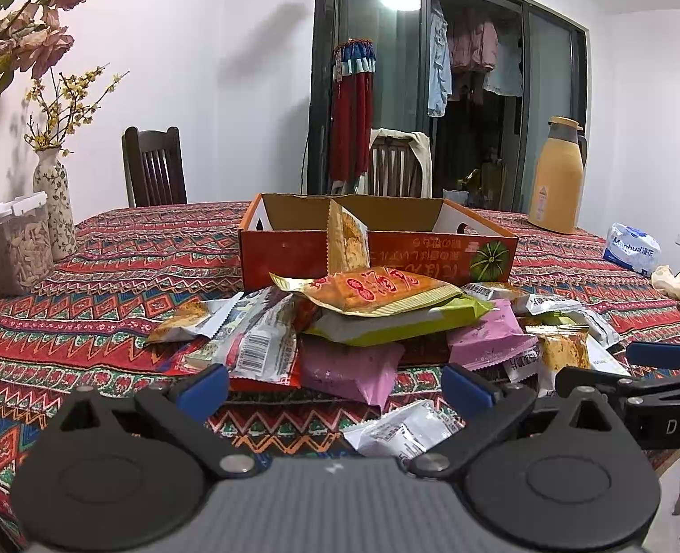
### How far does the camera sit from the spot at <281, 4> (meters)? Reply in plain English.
Its depth is about 1.56 m.

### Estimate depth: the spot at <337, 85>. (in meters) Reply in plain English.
Close to 1.53 m.

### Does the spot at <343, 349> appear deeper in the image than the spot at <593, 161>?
nope

